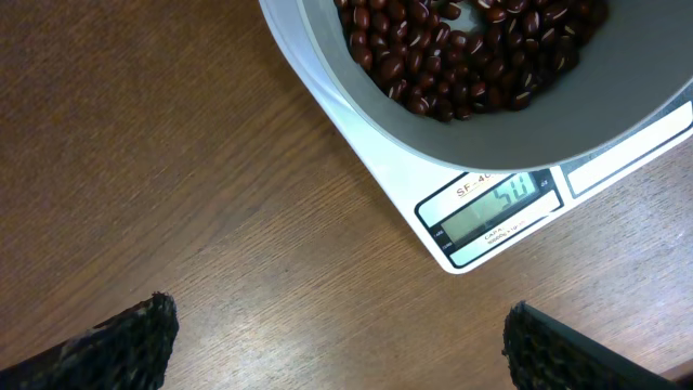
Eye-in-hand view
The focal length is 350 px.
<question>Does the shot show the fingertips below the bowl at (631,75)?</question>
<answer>Yes.</answer>
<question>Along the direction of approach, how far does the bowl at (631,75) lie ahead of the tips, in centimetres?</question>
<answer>3.8 centimetres.</answer>
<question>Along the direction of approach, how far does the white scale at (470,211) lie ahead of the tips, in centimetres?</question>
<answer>9.1 centimetres.</answer>
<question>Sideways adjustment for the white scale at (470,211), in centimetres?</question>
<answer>Right by 6.5 centimetres.</answer>
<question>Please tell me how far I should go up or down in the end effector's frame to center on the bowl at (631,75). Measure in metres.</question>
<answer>Up by 0.059 metres.</answer>
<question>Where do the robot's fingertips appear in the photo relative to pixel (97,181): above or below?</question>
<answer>Below.</answer>
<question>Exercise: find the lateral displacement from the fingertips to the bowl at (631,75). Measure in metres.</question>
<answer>Right by 0.085 metres.</answer>
